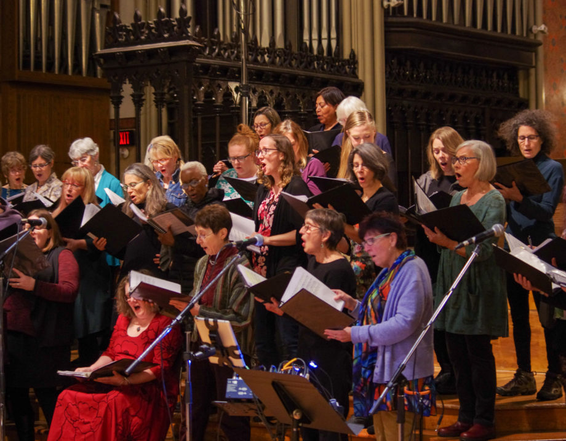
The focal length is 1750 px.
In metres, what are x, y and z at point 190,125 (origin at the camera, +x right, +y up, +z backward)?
(-0.67, 0.69, -12.69)

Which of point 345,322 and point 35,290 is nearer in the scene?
point 345,322

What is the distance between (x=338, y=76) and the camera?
15680 mm

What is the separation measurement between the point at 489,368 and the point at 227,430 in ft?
4.43

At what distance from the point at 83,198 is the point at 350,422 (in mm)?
3601

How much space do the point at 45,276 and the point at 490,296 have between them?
2740 mm

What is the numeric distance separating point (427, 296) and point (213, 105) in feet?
21.9

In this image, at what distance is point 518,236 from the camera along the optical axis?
9.28 meters

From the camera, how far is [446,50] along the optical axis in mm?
16588

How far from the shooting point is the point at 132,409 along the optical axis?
29.1 ft

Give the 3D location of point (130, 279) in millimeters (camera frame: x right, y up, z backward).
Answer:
(-708, -275, -8109)

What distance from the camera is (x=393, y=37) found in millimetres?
16373

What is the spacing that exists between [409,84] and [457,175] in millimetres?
8273

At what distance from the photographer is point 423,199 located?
8.12m

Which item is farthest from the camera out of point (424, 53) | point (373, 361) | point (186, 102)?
point (424, 53)

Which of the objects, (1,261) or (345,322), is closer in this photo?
(345,322)

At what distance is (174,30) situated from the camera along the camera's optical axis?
12787 mm

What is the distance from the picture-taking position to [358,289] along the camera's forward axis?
8.61m

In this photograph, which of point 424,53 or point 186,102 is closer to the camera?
point 186,102

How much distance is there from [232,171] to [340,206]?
9.44 ft

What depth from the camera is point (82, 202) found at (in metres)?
10.0

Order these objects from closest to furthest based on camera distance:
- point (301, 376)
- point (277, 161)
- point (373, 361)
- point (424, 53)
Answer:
point (301, 376) → point (373, 361) → point (277, 161) → point (424, 53)

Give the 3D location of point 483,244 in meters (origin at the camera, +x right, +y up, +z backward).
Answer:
(0.92, -0.11, -8.05)
